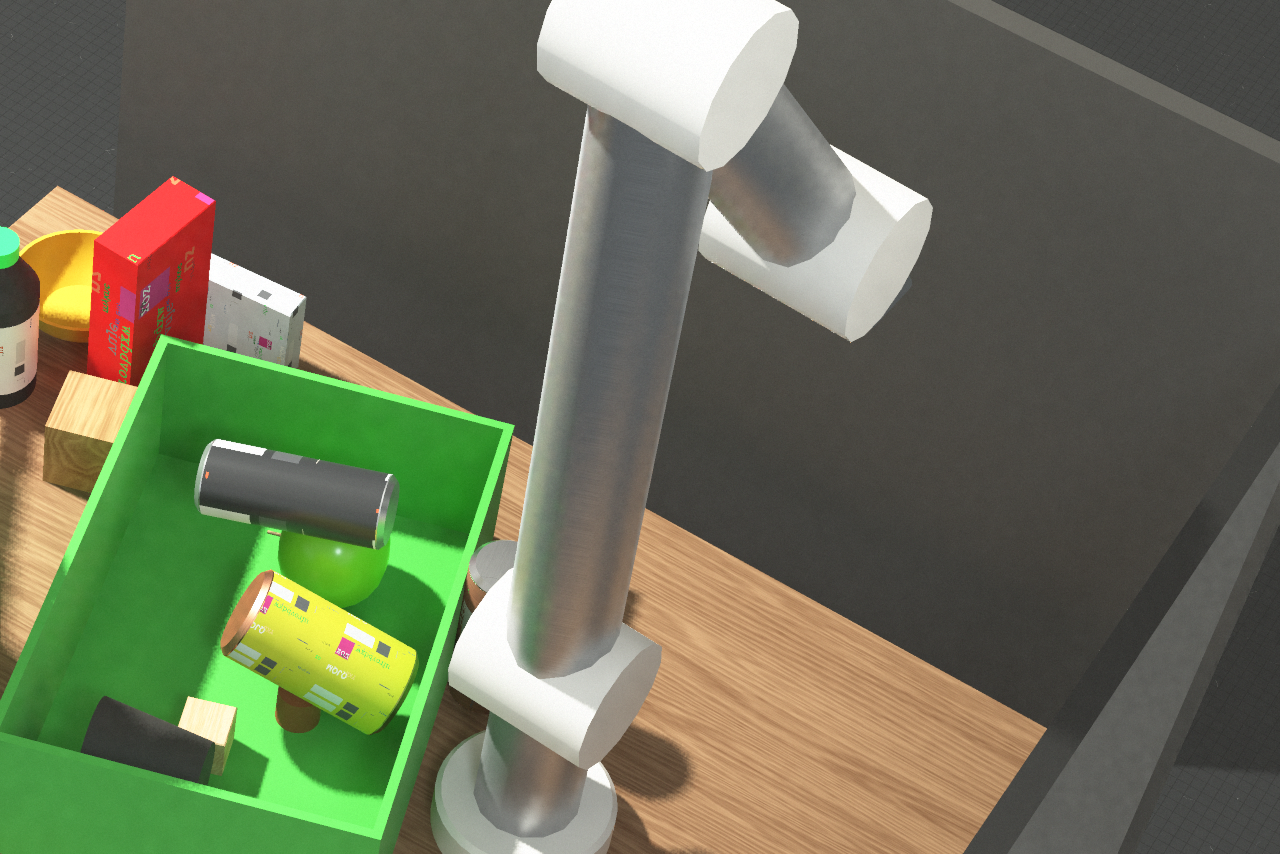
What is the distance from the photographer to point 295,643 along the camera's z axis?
227.2cm

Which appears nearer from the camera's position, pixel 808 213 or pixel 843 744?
pixel 808 213

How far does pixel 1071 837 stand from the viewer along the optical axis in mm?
2127

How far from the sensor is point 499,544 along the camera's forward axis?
2.316 metres

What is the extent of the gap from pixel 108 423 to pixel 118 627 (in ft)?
0.505

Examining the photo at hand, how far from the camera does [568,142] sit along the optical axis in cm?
249.8

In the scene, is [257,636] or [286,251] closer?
[257,636]

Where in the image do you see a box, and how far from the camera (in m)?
[150, 280], 2.412 m

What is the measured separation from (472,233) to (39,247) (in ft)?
1.079

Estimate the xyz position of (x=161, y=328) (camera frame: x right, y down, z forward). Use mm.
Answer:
(-347, -71, 2468)

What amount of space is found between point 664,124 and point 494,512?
725mm

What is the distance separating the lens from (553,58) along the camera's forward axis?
177.7 centimetres

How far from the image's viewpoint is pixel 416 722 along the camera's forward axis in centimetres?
221.8

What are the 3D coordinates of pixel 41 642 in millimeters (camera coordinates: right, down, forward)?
(-392, 141, 2231)

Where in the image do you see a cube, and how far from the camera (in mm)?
(83,429), 2431 mm

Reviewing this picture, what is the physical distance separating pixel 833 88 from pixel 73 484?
0.622m

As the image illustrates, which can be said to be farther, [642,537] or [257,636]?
[642,537]

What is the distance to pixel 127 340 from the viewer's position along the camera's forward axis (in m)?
2.440

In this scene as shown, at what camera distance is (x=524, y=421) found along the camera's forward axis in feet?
8.883
